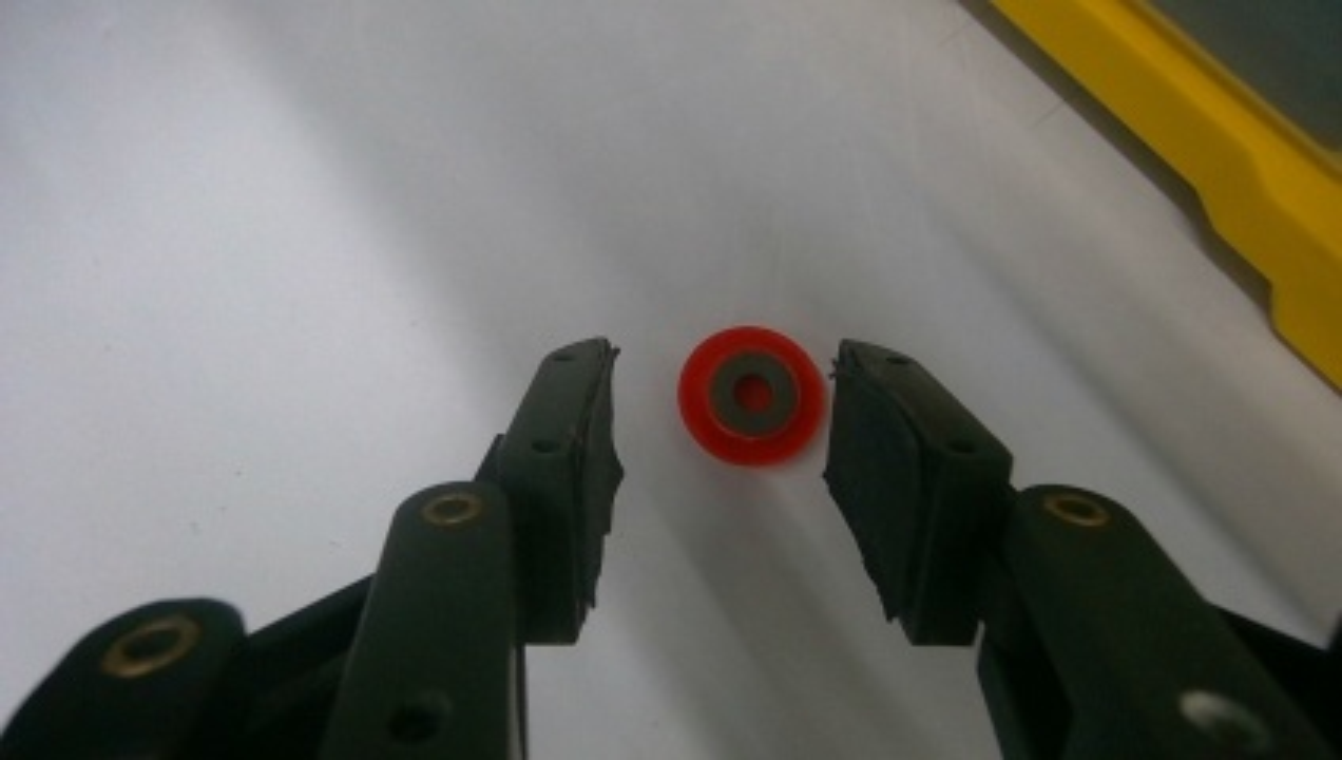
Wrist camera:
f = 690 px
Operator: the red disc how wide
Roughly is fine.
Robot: 3cm.
